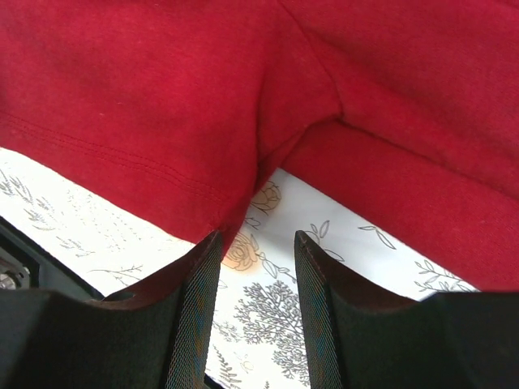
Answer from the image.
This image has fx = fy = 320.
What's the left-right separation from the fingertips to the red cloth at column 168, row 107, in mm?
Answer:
left: 40 mm
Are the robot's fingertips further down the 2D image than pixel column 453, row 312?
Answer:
no
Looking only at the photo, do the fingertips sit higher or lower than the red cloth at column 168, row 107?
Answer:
lower
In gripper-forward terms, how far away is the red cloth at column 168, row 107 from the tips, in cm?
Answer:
4.2 cm
